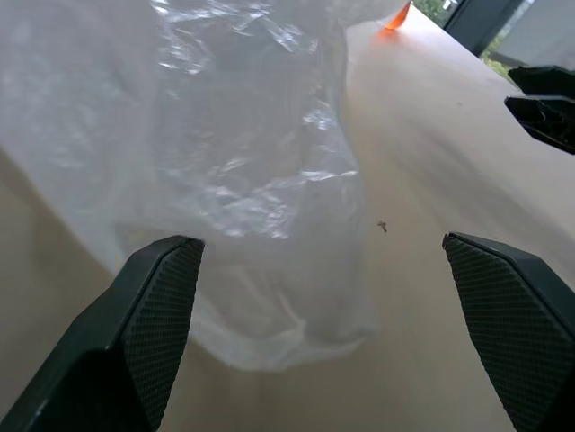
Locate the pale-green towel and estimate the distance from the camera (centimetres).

This image doesn't seem to have a pale-green towel in it.

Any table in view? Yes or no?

Yes.

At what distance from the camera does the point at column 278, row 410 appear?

Around 9.6 cm.

